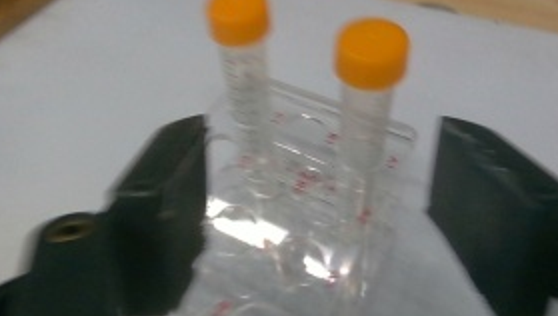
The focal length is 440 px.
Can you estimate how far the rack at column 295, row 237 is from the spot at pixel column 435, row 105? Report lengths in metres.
0.121 m
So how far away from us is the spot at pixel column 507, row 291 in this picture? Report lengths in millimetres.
74 mm
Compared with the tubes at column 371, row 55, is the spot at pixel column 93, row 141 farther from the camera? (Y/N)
Y
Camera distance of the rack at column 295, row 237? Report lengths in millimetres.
217 mm
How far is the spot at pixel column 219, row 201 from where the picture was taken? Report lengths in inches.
9.3 in
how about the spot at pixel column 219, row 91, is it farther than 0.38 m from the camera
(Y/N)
N
